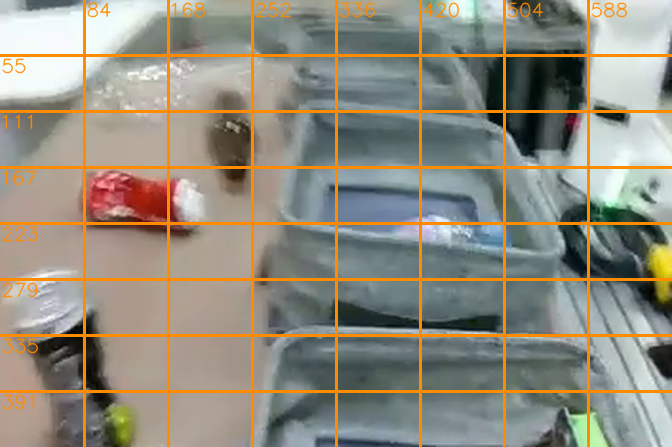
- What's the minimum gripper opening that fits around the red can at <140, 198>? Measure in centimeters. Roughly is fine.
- 5 cm.
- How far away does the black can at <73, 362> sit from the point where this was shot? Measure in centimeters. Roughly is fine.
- 39 cm.
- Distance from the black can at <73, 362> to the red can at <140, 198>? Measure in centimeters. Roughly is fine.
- 31 cm.
